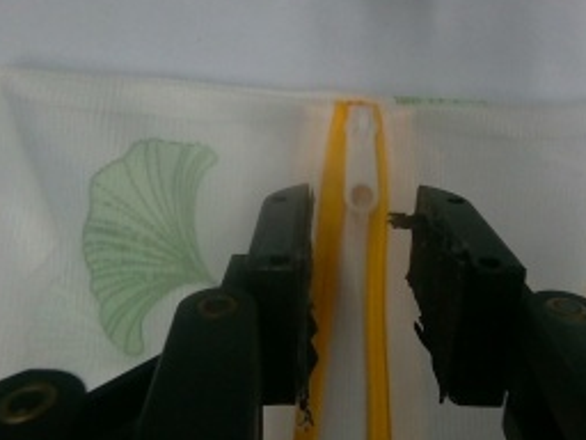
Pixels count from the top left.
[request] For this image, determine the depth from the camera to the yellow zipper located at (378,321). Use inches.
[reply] 4.7 in
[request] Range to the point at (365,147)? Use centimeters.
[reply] 12.9 cm
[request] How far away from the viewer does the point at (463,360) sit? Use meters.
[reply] 0.077 m
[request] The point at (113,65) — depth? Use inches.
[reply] 5.3 in
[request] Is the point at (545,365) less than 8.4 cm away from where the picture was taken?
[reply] Yes
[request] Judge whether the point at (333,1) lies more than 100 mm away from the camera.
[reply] Yes
